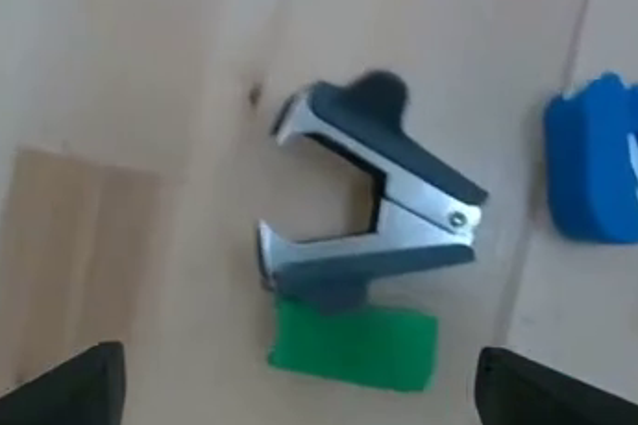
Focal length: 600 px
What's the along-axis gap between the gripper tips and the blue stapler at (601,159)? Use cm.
4.1 cm
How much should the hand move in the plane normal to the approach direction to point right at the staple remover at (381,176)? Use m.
0.020 m to the right, then 0.027 m up
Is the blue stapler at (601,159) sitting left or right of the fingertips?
Right
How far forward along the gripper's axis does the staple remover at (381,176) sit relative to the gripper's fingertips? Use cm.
3.9 cm
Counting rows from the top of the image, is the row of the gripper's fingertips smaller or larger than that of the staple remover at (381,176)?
Larger
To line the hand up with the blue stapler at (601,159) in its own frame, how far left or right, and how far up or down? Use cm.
7.0 cm to the right, then 3.1 cm up
